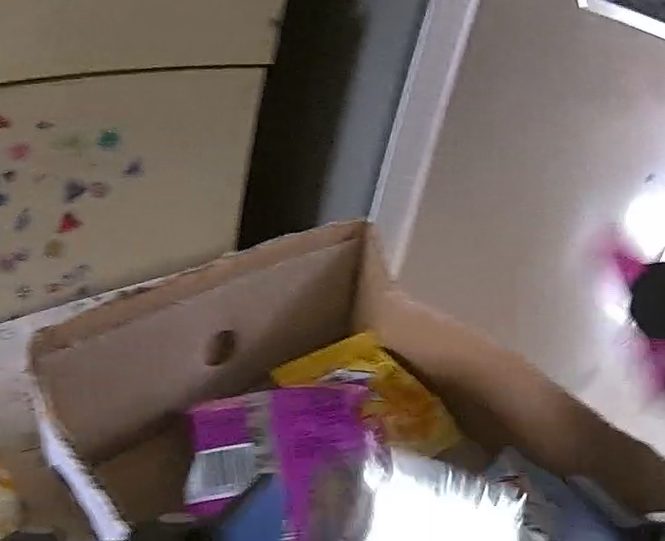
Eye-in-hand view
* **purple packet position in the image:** (278, 437)
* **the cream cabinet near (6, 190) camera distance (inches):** 13
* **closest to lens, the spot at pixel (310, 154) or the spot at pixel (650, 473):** spot at pixel (650, 473)
